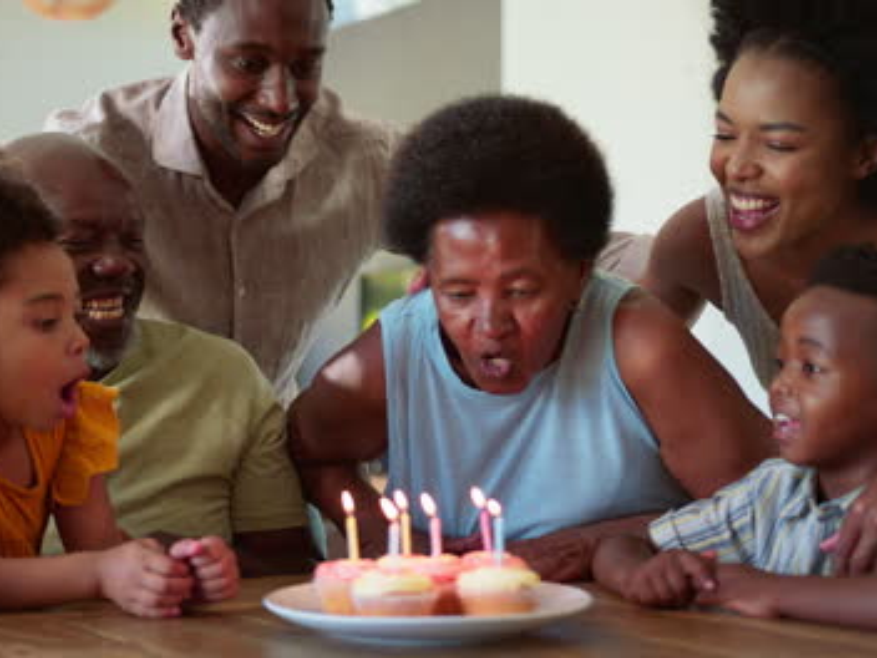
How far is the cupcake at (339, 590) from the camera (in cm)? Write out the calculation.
Edges: (316, 568), (372, 568)
Physical size ~ 5.7 cm
Apparent size = 372 - 316 = 56 px
Focal length ~ 1430 px
Depth = focal length * physical size / apparent size = 1430 * 5.7 / 56 = 145.6 cm
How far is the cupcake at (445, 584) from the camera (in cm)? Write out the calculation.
Edges: (441, 555), (441, 615)
Physical size ~ 6.1 cm
Apparent size = 615 - 555 = 60 px
Depth = focal length * physical size / apparent size = 1430 * 6.1 / 60 = 145.4 cm
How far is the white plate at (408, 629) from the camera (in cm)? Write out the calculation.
Edges: (261, 604), (592, 604)
Physical size ~ 31.3 cm
Apparent size = 592 - 261 = 331 px
Depth = focal length * physical size / apparent size = 1430 * 31.3 / 331 = 135.2 cm
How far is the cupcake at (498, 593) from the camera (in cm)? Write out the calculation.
Edges: (455, 587), (537, 587)
Physical size ~ 8.0 cm
Apparent size = 537 - 455 = 82 px
Depth = focal length * physical size / apparent size = 1430 * 8.0 / 82 = 139.5 cm
